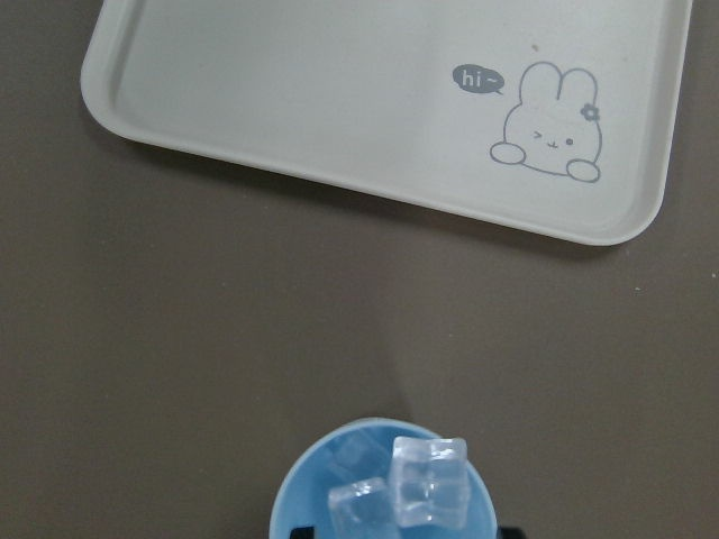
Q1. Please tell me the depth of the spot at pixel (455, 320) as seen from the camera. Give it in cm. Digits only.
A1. 26.7

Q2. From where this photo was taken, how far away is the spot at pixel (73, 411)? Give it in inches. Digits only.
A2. 10.1

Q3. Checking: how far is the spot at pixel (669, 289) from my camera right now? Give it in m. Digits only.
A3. 0.271

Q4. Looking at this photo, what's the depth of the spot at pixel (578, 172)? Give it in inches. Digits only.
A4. 10.9

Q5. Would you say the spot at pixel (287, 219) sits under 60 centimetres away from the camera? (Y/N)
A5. Y

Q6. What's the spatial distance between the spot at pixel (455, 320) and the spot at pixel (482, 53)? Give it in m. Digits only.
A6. 0.148

